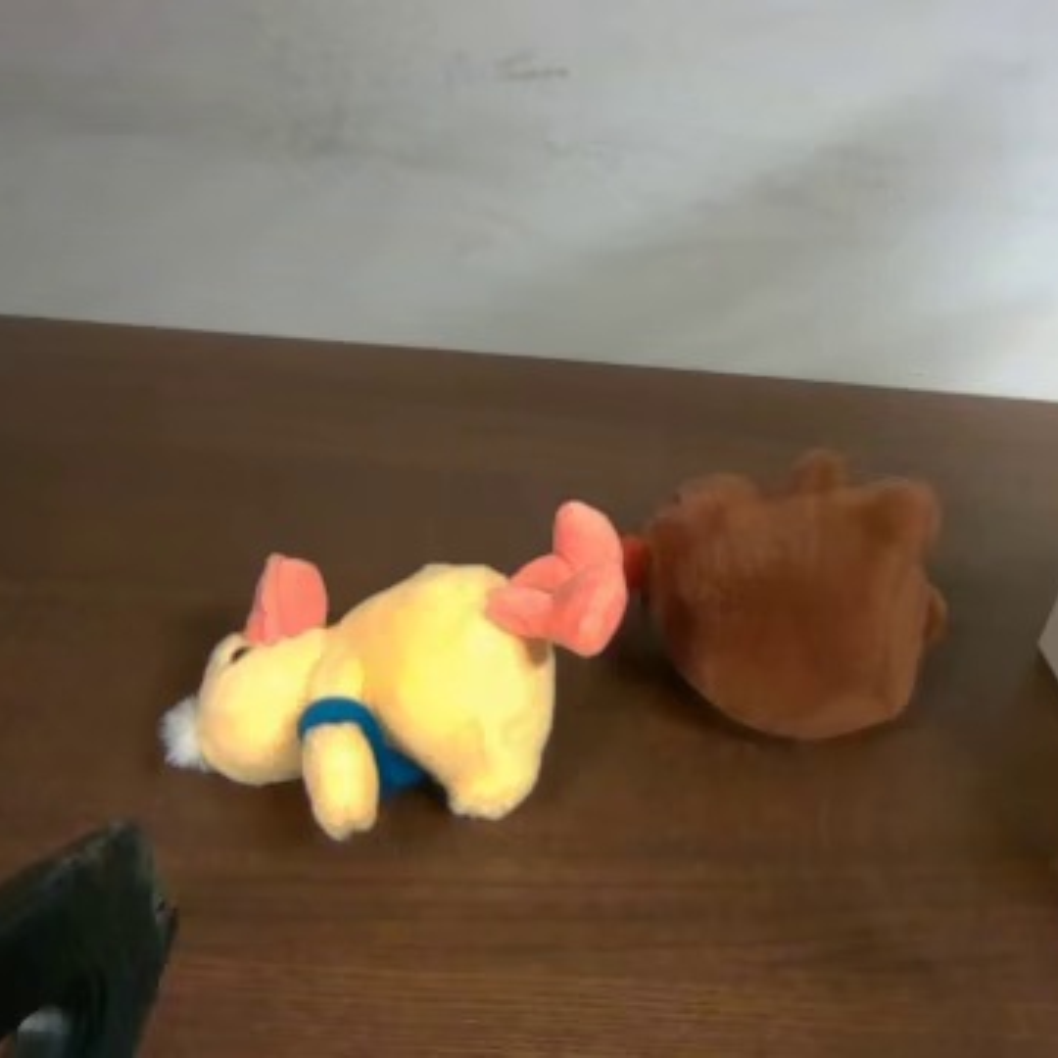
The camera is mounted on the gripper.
[request] Determine whether the brown plush toy is wider than 15 cm.
[A] No
[B] Yes
[reply] [A] No
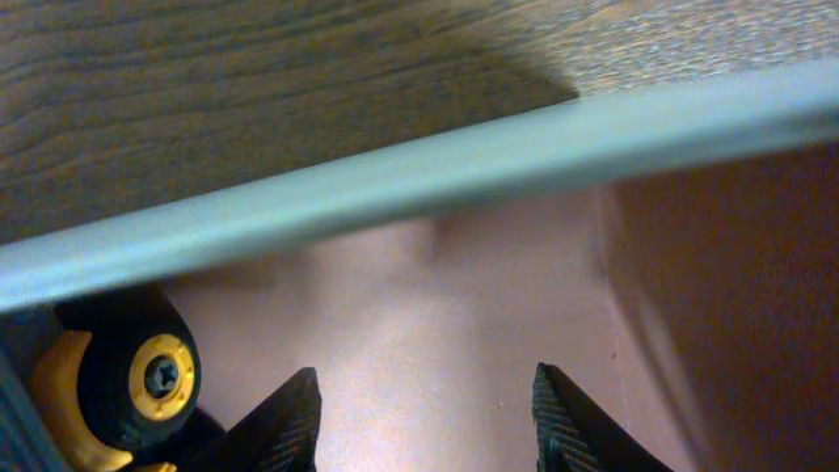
[request] Determine whether the yellow disc is wider than 3 cm.
[A] No
[B] Yes
[reply] [A] No
